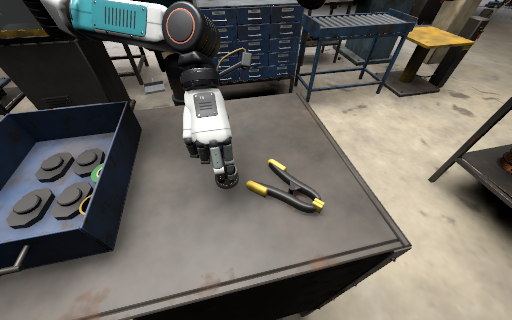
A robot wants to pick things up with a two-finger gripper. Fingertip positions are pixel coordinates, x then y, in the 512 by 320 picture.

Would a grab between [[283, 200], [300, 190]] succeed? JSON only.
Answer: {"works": false, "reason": "too_narrow"}

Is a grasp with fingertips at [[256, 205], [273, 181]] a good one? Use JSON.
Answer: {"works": true}

